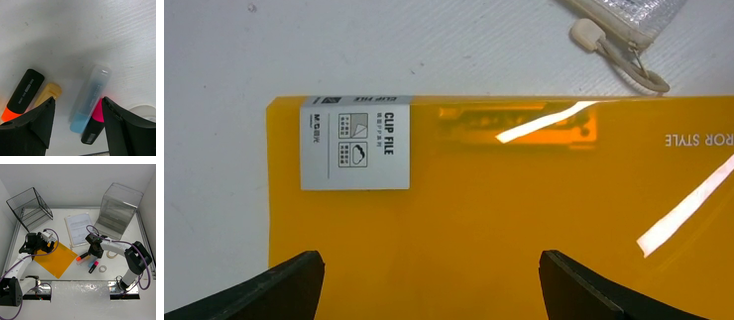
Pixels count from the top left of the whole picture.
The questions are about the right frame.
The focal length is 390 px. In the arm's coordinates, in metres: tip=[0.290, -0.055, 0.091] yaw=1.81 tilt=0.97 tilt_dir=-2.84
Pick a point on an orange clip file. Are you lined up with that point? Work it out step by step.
Orange clip file: pixel (521, 270)
Spot straight below the gripper: (449, 253)
Error right in the image: about 0.045 m
Error up in the image: about -0.011 m
Image right, in the arm's axes = (cos(yaw), sin(yaw)) = (cos(1.81), sin(1.81)) = (-0.237, 0.972)
Image up, in the arm's axes = (-sin(yaw), cos(yaw)) = (-0.972, -0.237)
Move = error right * image right + error up * image up = 0.045 * (-0.237, 0.972) + (-0.011) * (-0.972, -0.237) = (0.000, 0.046) m
Goal = tip + move = (0.290, -0.055) + (0.000, 0.046) = (0.290, -0.009) m
Distance to move = sqrt(0.000^2 + 0.046^2) = 0.046 m
Lined up (within 0.02 m)? 0.046 >= 0.02, so no
